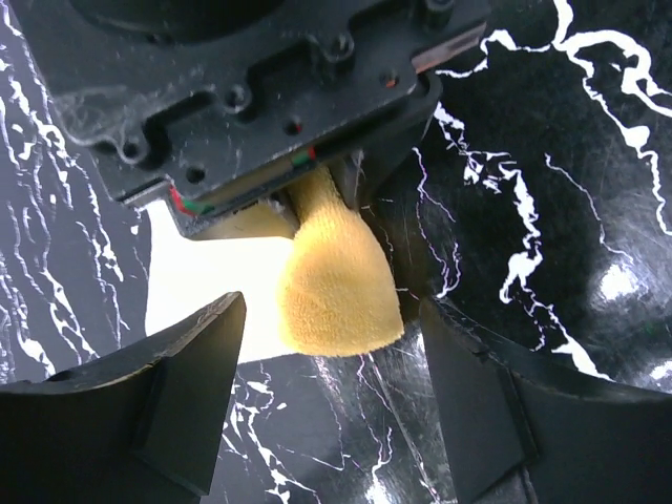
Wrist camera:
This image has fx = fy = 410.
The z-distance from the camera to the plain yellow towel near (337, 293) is 14 centimetres.
